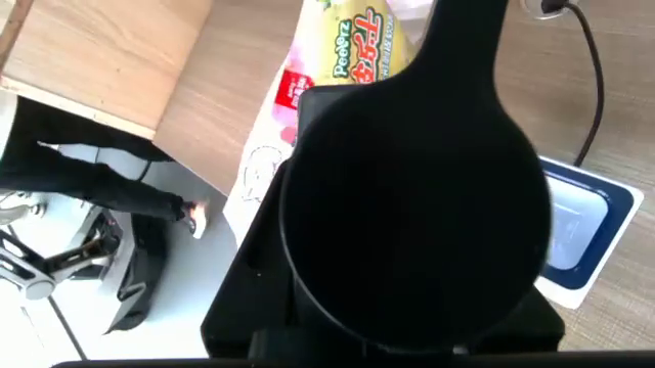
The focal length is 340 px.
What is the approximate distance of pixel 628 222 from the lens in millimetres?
288

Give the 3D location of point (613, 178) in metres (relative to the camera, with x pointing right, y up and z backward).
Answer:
(0.258, 0.005, -0.301)

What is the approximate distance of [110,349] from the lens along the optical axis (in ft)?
5.47

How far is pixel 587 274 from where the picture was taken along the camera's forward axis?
282mm

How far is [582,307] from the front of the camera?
0.29 metres

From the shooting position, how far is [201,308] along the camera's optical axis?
4.596 ft

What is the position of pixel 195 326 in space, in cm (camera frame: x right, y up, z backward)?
(-55.9, -60.6, -140.5)

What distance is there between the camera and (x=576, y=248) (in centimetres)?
28.9

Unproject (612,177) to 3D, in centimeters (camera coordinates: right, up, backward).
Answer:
(25.7, 0.5, -30.2)

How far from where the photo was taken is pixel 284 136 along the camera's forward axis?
402mm

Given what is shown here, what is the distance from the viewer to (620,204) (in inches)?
10.88

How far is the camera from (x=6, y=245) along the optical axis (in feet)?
4.20
